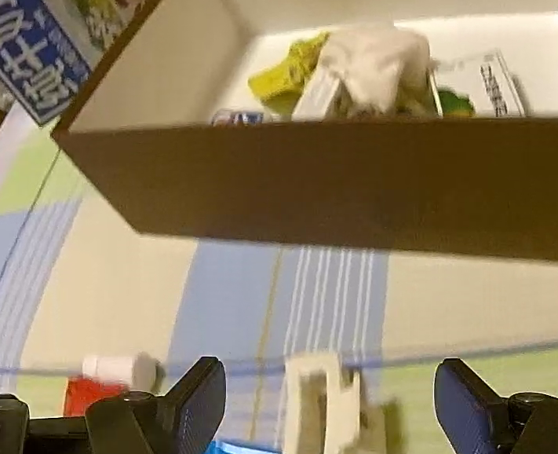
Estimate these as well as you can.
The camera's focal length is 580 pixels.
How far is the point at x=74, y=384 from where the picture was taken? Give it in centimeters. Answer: 37.1
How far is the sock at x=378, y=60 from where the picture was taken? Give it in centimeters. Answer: 38.1
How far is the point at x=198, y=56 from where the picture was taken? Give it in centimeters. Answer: 52.4
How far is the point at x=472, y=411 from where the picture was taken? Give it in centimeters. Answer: 10.2
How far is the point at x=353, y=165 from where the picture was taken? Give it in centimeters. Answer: 30.1
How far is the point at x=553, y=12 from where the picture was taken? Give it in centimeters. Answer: 43.2
